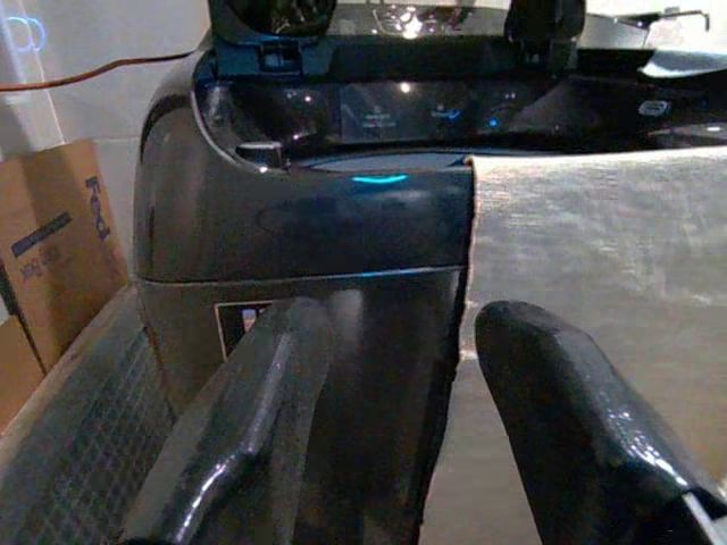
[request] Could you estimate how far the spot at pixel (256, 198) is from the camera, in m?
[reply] 0.227 metres
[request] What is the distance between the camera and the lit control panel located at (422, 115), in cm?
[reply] 68.7 centimetres
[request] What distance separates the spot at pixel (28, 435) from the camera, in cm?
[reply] 53.2 centimetres
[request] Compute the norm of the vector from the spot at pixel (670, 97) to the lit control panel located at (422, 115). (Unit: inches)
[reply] 12.4 inches
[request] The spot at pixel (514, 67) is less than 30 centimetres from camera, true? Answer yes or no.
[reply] no
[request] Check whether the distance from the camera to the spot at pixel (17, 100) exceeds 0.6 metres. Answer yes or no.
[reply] yes
